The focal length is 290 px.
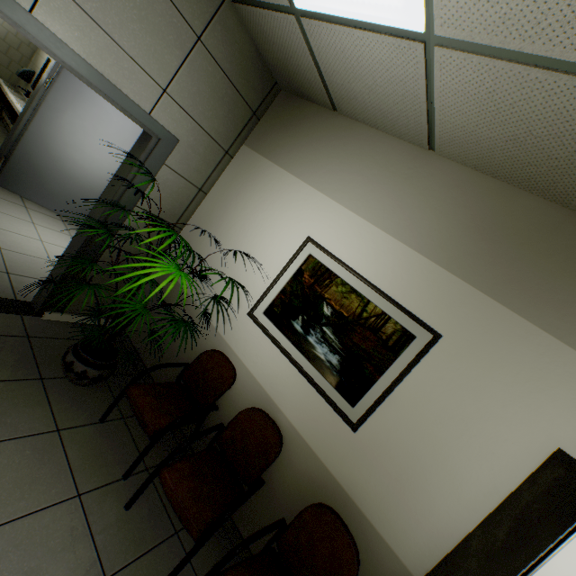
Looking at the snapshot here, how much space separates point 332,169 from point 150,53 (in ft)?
5.41

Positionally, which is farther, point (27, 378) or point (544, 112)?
point (27, 378)

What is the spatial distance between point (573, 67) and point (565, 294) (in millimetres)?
1166

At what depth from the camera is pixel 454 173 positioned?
6.88 ft

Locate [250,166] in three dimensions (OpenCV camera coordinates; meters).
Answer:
(-0.39, -1.27, 3.03)

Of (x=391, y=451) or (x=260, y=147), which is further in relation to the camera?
(x=260, y=147)

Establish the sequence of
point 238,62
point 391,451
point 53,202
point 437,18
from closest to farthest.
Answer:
point 437,18 < point 391,451 < point 238,62 < point 53,202

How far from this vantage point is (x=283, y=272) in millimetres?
2541

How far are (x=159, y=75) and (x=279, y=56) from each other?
1024 mm

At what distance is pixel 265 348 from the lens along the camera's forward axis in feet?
8.17

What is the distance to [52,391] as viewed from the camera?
229 centimetres

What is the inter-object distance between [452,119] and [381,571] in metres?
2.83

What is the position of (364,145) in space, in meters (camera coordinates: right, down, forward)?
(0.65, -1.23, 2.48)

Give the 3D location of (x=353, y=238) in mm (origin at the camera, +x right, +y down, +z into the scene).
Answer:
(531, -406, 2342)

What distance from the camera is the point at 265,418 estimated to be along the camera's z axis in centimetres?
226

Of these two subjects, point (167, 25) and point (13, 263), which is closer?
point (167, 25)

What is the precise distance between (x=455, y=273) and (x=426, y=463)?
1.24 meters

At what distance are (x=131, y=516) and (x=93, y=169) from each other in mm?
5059

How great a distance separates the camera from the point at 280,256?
262 cm

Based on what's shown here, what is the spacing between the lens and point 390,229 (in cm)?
222

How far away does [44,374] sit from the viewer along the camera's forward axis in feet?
7.76

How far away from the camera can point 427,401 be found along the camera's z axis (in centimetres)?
187

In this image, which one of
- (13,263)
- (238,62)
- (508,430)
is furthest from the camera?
(13,263)
